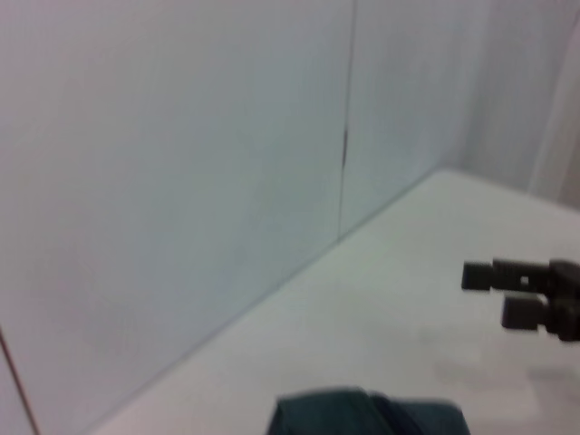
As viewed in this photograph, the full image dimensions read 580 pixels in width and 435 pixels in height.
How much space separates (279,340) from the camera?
1.770ft

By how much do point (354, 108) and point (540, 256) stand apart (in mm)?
293

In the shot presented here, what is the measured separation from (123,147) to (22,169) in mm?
68

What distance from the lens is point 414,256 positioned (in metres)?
0.655

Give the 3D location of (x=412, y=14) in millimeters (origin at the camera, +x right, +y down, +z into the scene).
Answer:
(133, -213, 578)

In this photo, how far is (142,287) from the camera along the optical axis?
442 millimetres

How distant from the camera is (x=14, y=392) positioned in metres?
0.389

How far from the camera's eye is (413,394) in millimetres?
487

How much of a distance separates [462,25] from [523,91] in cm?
30.2

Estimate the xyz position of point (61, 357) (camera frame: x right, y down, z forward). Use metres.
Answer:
(-0.163, 0.101, 0.407)

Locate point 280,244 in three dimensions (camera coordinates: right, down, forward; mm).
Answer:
(-4, 25, 570)

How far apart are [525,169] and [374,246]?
0.557 metres

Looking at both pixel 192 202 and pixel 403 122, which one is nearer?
pixel 192 202

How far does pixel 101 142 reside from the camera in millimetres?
359

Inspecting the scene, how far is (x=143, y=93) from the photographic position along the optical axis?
0.368m

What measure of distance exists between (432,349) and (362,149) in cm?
22.7

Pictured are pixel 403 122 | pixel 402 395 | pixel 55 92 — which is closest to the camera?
pixel 55 92

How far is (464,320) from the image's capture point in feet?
1.858

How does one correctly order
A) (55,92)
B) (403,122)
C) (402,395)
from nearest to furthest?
1. (55,92)
2. (402,395)
3. (403,122)

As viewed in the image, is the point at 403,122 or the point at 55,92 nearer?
the point at 55,92

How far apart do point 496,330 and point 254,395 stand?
0.821ft

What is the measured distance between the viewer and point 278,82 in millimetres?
464

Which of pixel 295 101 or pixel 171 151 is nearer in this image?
pixel 171 151
